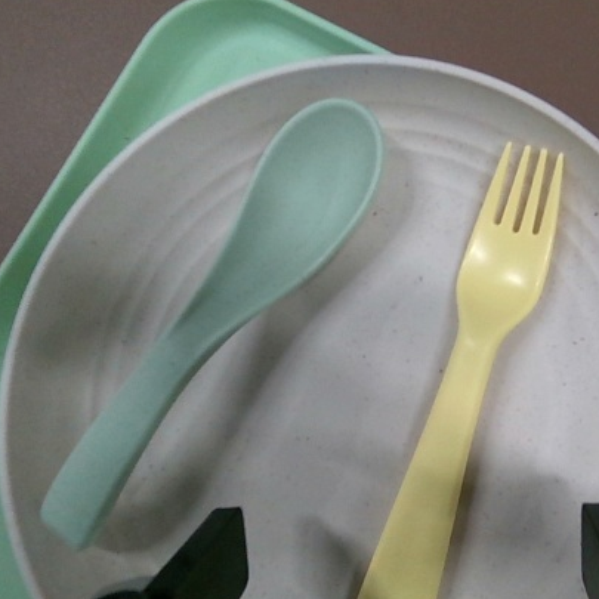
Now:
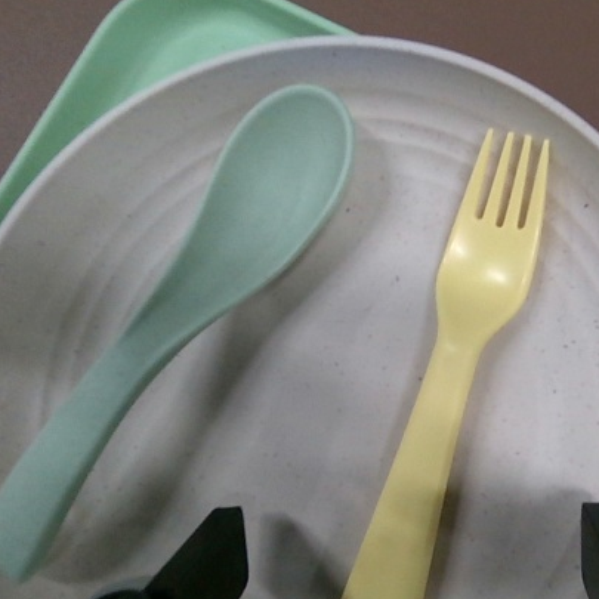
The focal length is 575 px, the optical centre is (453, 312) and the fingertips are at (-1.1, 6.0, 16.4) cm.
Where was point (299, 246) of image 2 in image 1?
[332, 247]
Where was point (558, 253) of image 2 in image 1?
[569, 257]
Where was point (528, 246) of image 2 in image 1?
[542, 250]
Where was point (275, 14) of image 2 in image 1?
[310, 29]
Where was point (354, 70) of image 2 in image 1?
[383, 85]
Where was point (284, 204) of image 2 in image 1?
[317, 209]
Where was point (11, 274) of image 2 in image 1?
[67, 270]
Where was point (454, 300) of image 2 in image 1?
[474, 300]
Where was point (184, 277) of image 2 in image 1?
[226, 275]
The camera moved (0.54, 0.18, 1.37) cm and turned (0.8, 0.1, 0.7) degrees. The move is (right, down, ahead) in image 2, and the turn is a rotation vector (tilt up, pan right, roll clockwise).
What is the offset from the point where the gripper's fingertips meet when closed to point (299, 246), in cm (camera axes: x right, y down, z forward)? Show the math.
In image 1: (332, 247)
Lens distortion: small
Corrected for the turn = (332, 247) rotated by (-0.8, -0.1, -0.7) degrees = (330, 257)
Shift in x = 330 - 299 = 31 px
Pixels from centre = 330 - 453 = -123 px
Depth = (focal length * move right - pixels from centre * move ahead) / shift = (575 * 0.54 - (-123) * 1.37) / 31 = (310.5 - (-168.51)) / 31 = 479.01 / 31 = 15.5 cm
Right of the camera = (x - centre x) * depth / focal length = (299 - 453) * 15.5 / 575 = -4.2 cm
Down from the camera = (y - centre y) * depth / focal length = (246 - 312) * 15.5 / 575 = -1.8 cm
Offset = (right, down, depth) - fingertips = (-4.2, -1.8, 15.5) - (-1.1, 6.0, 16.4) = (-3.1, -7.8, -0.9) cm
Between the fingers? no
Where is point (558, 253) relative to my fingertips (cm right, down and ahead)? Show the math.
In image 1: (569, 257)
Lens distortion: small
Corrected for the turn = (569, 257) rotated by (-0.8, -0.1, -0.7) degrees = (567, 264)
Shift in y = 264 - 253 = 11 px
Pixels from centre = 264 - 312 = -48 px
Depth = (focal length * move down - pixels from centre * move ahead) / shift = (575 * 0.18 - (-48) * 1.37) / 11 = (103.5 - (-65.76)) / 11 = 169.26 / 11 = 15.4 cm
Right of the camera = (x - centre x) * depth / focal length = (558 - 453) * 15.4 / 575 = 2.8 cm
Down from the camera = (y - centre y) * depth / focal length = (253 - 312) * 15.4 / 575 = -1.6 cm
Offset = (right, down, depth) - fingertips = (2.8, -1.6, 15.4) - (-1.1, 6.0, 16.4) = (3.9, -7.6, -1.0) cm
Between the fingers? no
